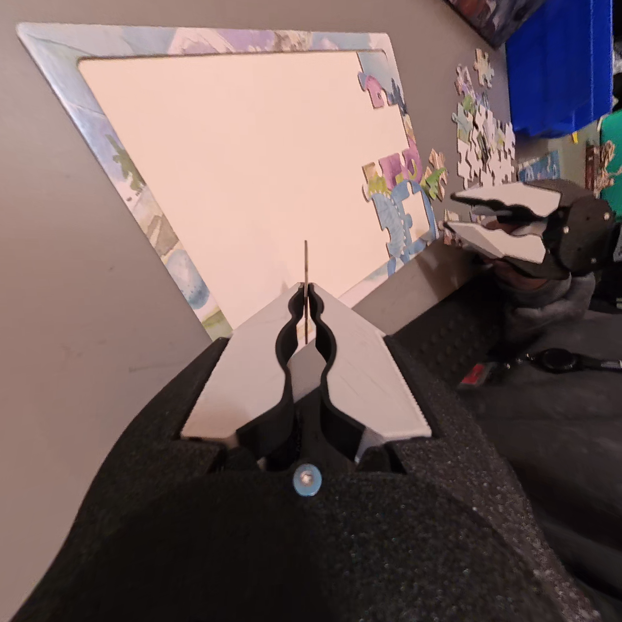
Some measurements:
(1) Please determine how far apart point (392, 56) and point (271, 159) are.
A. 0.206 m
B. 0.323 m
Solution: A. 0.206 m
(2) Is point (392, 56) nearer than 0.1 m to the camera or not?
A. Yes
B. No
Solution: B. No
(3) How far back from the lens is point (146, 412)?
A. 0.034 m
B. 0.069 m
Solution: B. 0.069 m
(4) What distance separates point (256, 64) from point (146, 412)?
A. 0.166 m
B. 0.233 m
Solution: B. 0.233 m
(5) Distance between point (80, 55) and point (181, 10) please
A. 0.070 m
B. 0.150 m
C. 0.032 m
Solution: A. 0.070 m
